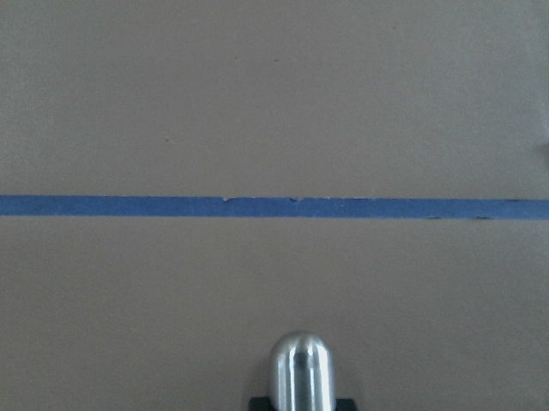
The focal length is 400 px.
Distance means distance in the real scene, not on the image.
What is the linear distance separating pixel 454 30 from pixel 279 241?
158mm

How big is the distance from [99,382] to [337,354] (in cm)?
9.8

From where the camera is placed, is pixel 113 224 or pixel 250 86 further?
pixel 250 86

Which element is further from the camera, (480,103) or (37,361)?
(480,103)

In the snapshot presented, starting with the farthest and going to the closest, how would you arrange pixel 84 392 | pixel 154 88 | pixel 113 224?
pixel 154 88
pixel 113 224
pixel 84 392

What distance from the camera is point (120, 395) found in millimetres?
160

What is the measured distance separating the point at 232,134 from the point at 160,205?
0.05 m

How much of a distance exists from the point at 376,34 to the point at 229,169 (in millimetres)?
114

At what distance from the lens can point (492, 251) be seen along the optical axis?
18.4cm

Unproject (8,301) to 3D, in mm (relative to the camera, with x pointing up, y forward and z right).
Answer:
(-40, 170, -114)

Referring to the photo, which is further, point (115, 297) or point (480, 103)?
point (480, 103)

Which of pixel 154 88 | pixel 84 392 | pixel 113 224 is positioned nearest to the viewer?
pixel 84 392

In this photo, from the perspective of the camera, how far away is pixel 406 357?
0.550 ft

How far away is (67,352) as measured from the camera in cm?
16.4

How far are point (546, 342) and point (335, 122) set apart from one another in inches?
5.40

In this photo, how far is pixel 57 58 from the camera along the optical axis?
210 millimetres

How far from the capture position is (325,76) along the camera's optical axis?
0.21 metres

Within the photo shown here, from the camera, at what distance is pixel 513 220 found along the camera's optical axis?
189mm

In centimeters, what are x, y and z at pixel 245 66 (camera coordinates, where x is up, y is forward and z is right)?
(7.5, 21.2, -1.5)

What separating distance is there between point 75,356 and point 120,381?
2.2cm

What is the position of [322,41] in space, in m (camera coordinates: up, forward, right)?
(0.091, 0.218, 0.026)

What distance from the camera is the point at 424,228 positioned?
18.6 centimetres

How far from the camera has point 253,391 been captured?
16.2 cm
